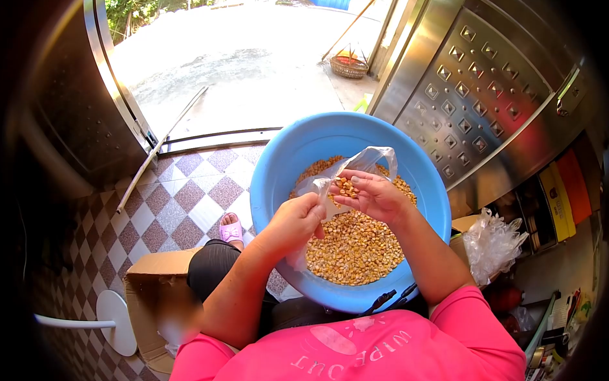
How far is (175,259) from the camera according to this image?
48.2 cm

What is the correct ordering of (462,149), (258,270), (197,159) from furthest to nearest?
(197,159) → (462,149) → (258,270)

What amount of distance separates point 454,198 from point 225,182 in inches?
44.32

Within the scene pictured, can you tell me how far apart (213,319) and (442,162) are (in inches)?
35.06

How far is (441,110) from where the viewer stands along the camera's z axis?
56.8 centimetres

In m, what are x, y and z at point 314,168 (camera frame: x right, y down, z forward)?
(0.029, -0.061, 0.559)

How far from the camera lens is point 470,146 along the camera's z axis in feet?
1.722

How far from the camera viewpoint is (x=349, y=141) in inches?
20.20

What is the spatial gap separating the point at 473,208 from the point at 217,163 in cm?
123.6

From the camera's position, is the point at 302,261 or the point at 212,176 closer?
the point at 302,261

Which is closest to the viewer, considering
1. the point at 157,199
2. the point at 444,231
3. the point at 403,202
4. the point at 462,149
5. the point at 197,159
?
the point at 403,202

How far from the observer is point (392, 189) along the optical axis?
12.60 inches

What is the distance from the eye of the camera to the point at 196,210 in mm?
828

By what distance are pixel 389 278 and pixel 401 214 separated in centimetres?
19.3

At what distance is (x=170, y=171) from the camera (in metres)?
0.891

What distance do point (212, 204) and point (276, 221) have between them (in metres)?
0.700

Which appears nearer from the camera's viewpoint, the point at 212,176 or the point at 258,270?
the point at 258,270

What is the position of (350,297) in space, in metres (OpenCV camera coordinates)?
(0.074, 0.175, 0.285)

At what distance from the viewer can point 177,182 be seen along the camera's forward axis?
0.875 m

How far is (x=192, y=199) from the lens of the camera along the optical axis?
33.38 inches

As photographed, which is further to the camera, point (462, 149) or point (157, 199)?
point (157, 199)

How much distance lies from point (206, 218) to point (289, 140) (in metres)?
0.619

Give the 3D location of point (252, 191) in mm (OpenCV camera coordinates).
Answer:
(-93, 2, 348)
